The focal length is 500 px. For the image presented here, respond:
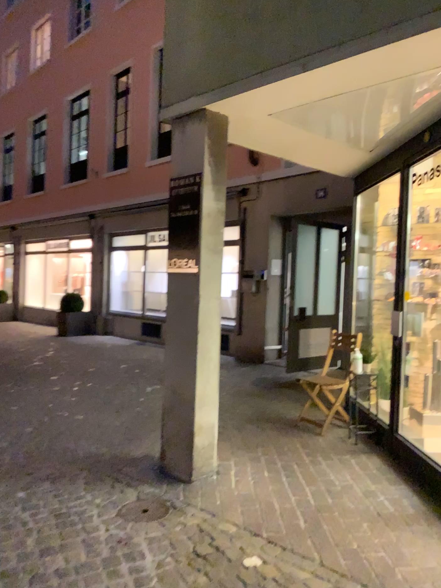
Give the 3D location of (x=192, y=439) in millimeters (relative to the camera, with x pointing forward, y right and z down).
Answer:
(3274, -179, 945)

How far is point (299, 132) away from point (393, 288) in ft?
4.56

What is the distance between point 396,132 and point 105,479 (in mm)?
3020

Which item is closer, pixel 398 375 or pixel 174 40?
pixel 174 40

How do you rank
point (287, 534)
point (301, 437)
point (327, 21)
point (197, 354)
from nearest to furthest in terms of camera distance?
point (327, 21) < point (287, 534) < point (197, 354) < point (301, 437)

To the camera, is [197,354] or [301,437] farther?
[301,437]

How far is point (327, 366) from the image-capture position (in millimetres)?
4860

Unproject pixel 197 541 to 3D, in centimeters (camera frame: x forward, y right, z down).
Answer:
(255, -12, 125)

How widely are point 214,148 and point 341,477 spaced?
7.77 ft

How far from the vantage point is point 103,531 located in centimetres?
264

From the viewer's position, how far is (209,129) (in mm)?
3235

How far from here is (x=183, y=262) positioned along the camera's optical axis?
321 centimetres

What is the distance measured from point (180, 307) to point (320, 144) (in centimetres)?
164

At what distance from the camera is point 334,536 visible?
103 inches

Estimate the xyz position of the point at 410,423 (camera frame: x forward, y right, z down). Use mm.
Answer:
(4042, 1521, 1034)

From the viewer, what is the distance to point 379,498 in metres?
3.10

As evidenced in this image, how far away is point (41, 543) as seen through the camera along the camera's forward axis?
8.26 ft

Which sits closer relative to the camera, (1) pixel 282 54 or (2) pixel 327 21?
(2) pixel 327 21

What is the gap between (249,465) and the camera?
3.62 meters

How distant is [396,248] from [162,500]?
96.8 inches

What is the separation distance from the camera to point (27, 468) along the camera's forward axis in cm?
357

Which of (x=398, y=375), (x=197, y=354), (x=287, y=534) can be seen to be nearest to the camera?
(x=287, y=534)

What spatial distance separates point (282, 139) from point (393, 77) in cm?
123
